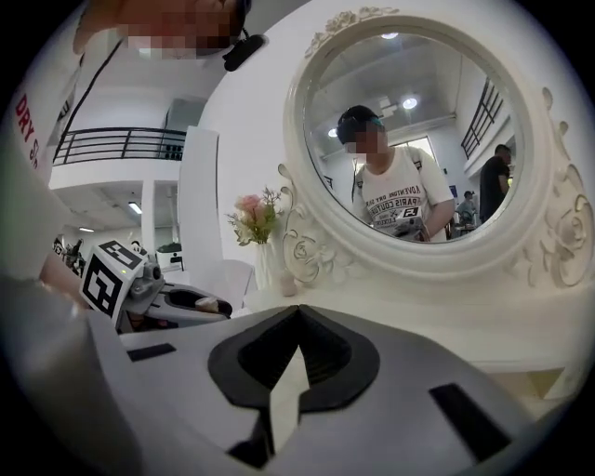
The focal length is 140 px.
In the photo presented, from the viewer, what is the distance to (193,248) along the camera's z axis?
31.55 inches

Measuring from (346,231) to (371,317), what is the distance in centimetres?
16.8

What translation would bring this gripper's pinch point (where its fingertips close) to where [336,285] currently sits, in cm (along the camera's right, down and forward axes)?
(8.6, 5.0, 17.4)

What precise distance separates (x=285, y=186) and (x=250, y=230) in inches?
5.88

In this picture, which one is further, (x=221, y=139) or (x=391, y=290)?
(x=221, y=139)

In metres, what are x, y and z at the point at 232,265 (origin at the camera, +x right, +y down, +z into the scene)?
(-0.377, 0.164, 0.756)

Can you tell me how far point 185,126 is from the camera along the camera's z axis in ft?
7.90

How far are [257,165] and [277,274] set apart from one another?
1.270ft

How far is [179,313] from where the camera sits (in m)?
0.12

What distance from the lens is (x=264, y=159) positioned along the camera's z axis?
0.44 metres

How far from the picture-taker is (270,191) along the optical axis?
34.6 centimetres

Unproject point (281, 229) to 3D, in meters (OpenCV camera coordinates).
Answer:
(-0.048, -0.021, 0.388)

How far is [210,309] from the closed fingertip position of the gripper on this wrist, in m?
0.13

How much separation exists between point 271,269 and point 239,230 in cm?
14.6

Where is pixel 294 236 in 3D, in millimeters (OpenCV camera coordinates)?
(-11, -1, 350)

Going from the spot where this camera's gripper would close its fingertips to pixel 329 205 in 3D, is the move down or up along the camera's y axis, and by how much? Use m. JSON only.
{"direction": "up", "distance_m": 0.112}

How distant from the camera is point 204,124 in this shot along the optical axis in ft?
4.96

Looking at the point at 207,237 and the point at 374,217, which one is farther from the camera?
the point at 207,237

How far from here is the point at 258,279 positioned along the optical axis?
0.42m

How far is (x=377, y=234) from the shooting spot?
0.21m

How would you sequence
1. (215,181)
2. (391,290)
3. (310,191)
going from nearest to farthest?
1. (391,290)
2. (310,191)
3. (215,181)

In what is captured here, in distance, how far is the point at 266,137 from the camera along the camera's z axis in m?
0.42

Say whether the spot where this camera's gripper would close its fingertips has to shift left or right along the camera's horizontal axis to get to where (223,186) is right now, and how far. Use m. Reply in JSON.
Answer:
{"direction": "left", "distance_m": 0.464}

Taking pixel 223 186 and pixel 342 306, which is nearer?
pixel 342 306

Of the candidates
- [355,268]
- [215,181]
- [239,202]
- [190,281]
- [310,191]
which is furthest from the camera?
[215,181]

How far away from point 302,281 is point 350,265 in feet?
0.43

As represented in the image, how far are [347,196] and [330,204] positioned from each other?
0.04 m
